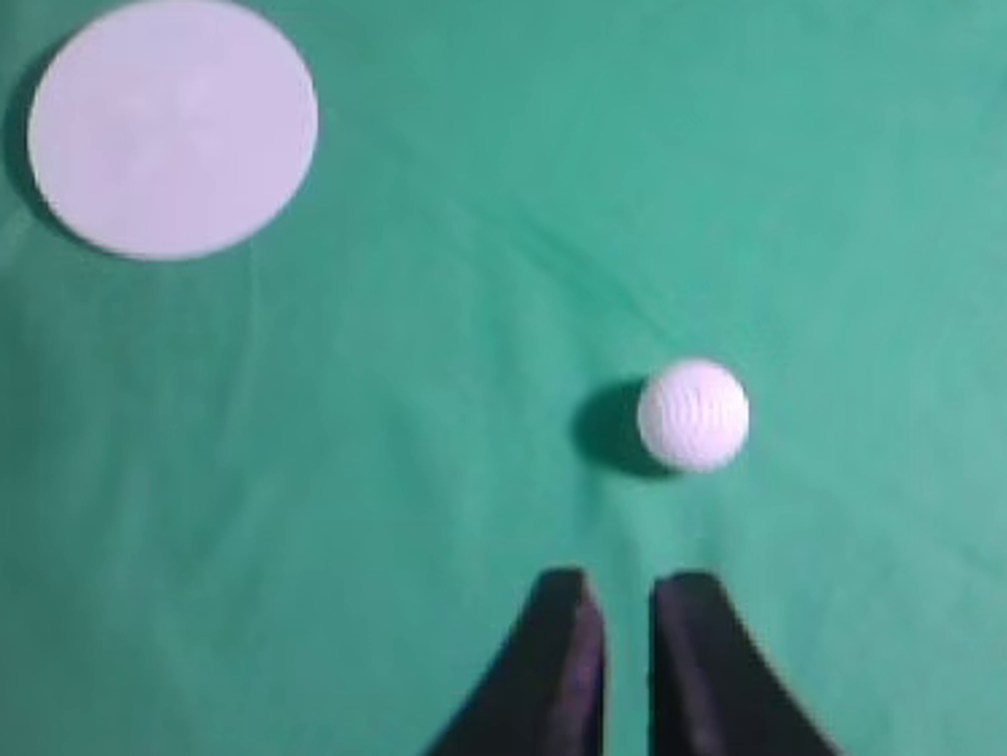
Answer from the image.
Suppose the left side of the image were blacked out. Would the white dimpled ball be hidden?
no
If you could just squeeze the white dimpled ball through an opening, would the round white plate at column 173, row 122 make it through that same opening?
no
